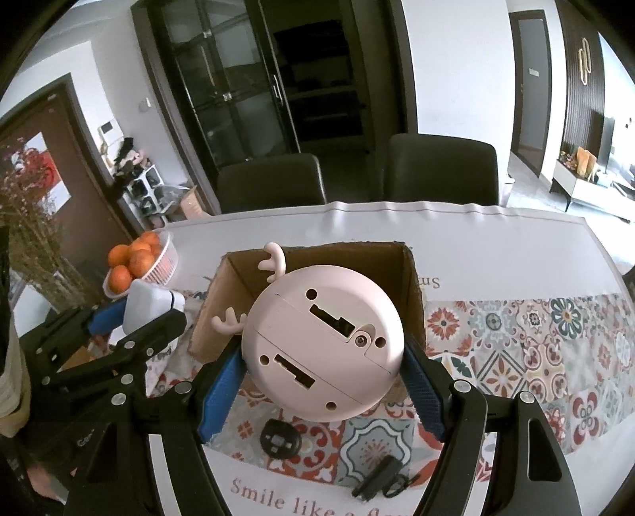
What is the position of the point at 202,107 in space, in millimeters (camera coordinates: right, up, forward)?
(-803, 1123, 1230)

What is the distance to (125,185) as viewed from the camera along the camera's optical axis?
136.4 cm

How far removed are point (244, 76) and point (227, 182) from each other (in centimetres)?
97.3

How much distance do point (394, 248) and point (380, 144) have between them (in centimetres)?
143.3

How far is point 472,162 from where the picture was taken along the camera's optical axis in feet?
1.924

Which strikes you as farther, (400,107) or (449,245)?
(400,107)

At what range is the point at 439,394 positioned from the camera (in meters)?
0.068

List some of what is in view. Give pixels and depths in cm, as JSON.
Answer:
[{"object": "cardboard box", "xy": [317, 254], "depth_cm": 28.9}]

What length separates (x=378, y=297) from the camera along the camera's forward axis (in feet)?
0.315

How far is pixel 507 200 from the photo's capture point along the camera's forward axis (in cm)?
147.0

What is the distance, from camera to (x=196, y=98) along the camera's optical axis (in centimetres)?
117.4

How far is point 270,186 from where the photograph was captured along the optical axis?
673 mm

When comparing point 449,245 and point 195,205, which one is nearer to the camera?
point 449,245

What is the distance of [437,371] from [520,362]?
0.334m

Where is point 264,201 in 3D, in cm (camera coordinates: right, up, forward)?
(-17.1, 21.4, 69.7)

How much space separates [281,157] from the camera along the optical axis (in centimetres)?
64.2

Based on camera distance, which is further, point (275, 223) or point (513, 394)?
point (275, 223)

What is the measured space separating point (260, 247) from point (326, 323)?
0.491 meters
